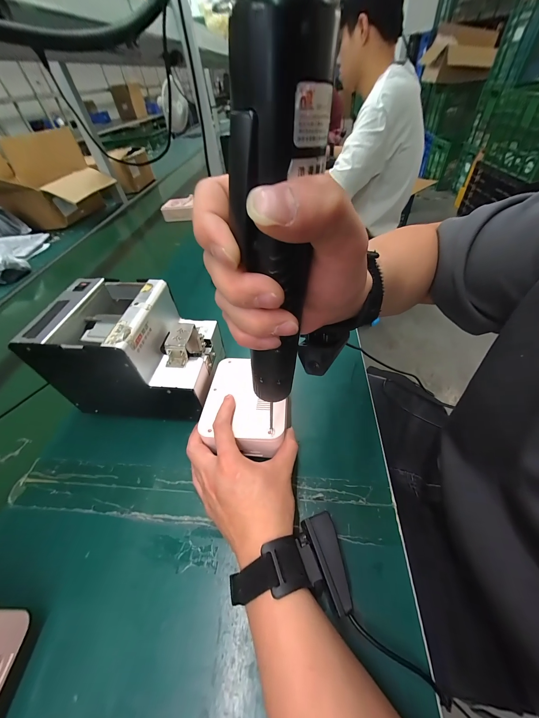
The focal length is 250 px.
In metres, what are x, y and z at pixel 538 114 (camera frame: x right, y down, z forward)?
(1.640, -1.492, 1.538)

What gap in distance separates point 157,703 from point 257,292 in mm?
313

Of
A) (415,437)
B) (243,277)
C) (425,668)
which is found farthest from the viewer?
(415,437)

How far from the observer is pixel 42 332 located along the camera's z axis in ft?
0.863

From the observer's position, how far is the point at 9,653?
0.647 feet

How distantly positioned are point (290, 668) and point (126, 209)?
4.554ft

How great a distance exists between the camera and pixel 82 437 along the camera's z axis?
0.339 meters

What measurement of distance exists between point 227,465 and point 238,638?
140 millimetres

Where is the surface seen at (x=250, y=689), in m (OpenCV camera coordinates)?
(-0.015, 0.258, 0.197)

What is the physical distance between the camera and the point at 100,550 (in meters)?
0.259

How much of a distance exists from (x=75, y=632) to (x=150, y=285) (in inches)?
13.63

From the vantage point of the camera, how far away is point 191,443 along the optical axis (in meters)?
0.281

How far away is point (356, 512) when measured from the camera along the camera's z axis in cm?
27.2

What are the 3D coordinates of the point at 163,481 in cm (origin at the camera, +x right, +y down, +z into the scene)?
(-12.7, 14.7, 30.3)

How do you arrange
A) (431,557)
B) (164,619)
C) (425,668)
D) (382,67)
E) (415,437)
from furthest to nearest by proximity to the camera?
(382,67), (415,437), (431,557), (164,619), (425,668)

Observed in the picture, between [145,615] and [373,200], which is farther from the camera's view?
[373,200]

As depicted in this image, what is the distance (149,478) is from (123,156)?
1349 mm

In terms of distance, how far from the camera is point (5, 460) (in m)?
0.347

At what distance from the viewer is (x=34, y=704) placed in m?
0.197

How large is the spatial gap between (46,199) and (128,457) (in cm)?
102.6

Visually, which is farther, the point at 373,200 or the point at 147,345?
the point at 373,200

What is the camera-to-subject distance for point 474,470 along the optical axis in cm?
31.6
